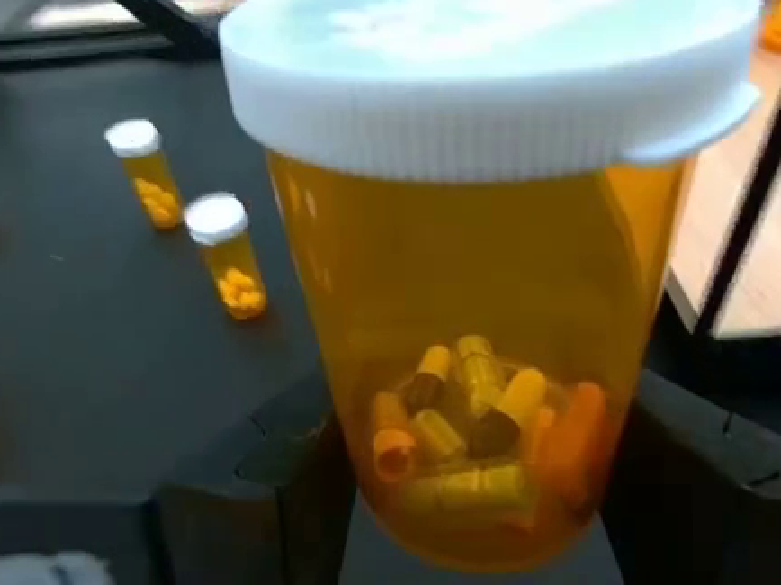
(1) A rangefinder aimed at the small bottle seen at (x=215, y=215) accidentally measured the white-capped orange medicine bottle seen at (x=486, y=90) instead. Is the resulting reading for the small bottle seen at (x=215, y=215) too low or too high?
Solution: too low
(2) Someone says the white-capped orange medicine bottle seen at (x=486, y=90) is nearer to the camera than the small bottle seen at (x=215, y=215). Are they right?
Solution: yes
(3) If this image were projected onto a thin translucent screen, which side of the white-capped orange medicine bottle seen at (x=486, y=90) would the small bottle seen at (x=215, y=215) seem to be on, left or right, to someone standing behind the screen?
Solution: right
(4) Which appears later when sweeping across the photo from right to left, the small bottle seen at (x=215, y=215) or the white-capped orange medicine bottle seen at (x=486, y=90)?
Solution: the small bottle
